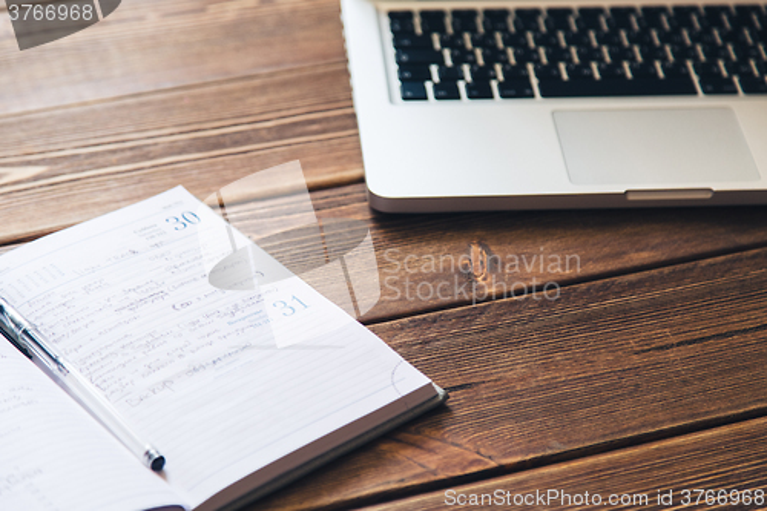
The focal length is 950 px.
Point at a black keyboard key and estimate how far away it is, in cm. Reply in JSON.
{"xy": [615, 88], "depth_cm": 55.0}
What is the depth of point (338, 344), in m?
0.463
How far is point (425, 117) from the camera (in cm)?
53.7
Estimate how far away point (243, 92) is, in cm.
60.0
